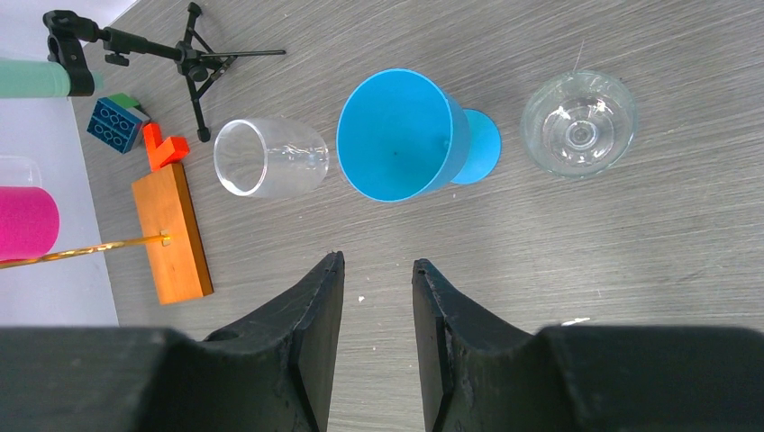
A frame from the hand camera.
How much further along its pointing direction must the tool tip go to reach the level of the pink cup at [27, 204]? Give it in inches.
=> 6.9 in
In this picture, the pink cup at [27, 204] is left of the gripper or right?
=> left
